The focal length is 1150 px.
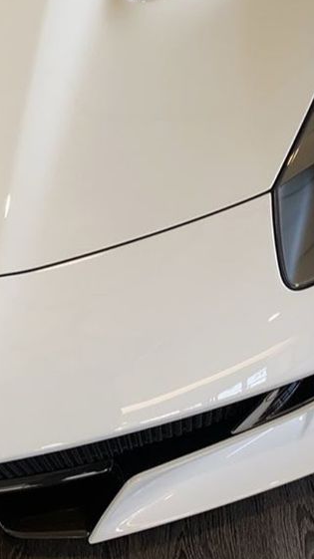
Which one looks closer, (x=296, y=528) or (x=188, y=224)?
(x=188, y=224)

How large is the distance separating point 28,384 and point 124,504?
0.24 meters

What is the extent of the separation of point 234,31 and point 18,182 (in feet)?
0.92

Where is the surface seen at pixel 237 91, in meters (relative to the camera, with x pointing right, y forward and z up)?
(0.08, 1.16, 0.19)

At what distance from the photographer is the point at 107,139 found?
1.16 m

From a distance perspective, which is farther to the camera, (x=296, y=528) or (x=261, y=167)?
(x=296, y=528)

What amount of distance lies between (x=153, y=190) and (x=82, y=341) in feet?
0.53

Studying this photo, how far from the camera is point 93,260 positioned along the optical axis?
1111 millimetres

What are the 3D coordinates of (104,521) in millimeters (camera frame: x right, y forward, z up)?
(-57, 1287, -260)

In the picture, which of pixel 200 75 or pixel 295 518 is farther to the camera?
pixel 295 518

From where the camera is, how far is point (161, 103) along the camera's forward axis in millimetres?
1165

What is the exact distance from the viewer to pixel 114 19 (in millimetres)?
1209

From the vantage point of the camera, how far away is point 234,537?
4.78ft

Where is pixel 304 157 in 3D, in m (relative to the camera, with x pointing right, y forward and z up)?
(0.15, 1.13, 0.12)

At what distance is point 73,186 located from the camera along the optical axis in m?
1.14

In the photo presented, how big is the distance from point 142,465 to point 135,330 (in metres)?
0.20

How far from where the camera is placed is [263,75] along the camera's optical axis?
117 centimetres

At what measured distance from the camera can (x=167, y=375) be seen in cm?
109

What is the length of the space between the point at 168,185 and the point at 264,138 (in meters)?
0.11

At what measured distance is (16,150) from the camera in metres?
1.15

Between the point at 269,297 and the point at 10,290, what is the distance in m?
0.25
